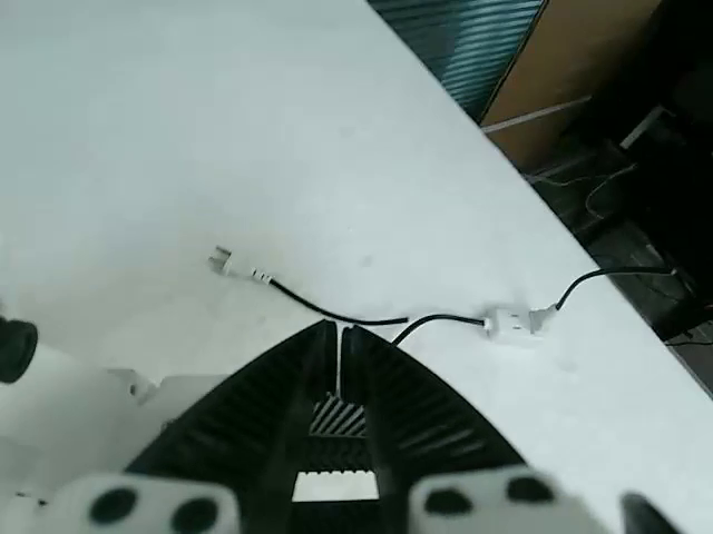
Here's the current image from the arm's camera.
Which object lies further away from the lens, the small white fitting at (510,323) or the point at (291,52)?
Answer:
The point at (291,52) sits farther back.
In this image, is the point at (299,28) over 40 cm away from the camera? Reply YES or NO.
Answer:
YES
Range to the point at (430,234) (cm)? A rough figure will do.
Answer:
Around 52 cm.
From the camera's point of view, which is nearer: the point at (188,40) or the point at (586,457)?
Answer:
Closer: the point at (586,457)
